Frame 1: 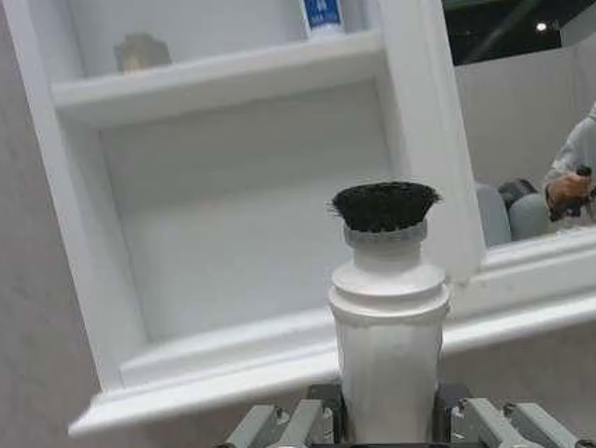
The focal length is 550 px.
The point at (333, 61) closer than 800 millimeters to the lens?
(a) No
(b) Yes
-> (b)
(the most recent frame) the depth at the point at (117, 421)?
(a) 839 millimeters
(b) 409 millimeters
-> (b)
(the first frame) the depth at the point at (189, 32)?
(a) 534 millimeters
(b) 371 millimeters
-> (a)
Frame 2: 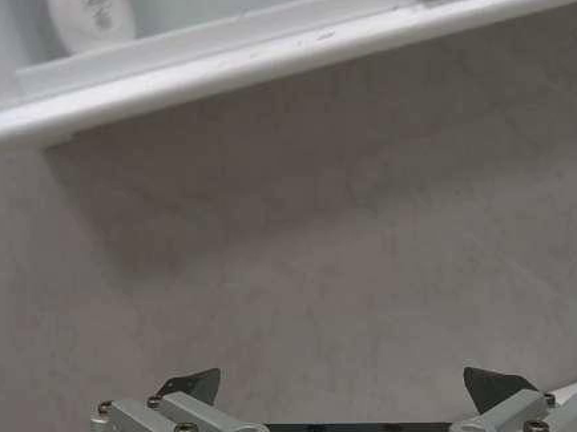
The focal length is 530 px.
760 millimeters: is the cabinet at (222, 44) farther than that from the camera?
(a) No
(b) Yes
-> (a)
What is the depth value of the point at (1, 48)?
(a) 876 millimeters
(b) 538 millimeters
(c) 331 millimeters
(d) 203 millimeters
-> (c)
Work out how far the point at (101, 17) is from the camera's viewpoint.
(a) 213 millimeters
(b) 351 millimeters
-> (b)
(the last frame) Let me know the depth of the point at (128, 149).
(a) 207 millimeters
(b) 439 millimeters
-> (b)
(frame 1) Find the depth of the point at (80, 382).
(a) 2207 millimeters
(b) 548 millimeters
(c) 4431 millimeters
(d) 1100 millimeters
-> (b)
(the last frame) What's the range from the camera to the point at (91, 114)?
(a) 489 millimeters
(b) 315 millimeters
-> (b)
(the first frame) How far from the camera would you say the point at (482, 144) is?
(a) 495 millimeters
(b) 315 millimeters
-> (a)
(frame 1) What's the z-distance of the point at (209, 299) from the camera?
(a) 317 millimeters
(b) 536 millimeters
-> (b)
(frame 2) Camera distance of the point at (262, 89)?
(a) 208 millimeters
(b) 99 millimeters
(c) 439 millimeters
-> (c)
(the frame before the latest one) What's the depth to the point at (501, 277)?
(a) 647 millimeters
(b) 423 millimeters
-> (b)
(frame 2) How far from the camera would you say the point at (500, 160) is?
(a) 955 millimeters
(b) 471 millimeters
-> (b)
